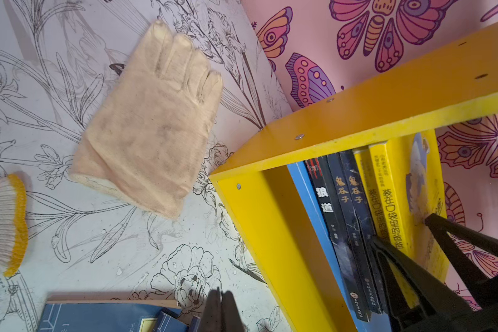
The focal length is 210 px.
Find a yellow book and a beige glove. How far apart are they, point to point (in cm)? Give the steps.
Yellow book: at (405, 158), depth ≈ 18.9 cm
Beige glove: at (141, 149), depth ≈ 25.3 cm
Gap across the image ≈ 26.3 cm
Depth gap = 25.3 - 18.9 = 6.4 cm
Total distance = √(gap across the image² + depth gap²) = √(26.3² + 6.4²) = 27.1 cm
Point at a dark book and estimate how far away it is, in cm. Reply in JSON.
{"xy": [318, 168], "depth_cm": 21.4}
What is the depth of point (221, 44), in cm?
38.3
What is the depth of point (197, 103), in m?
0.313
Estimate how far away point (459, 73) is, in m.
0.162
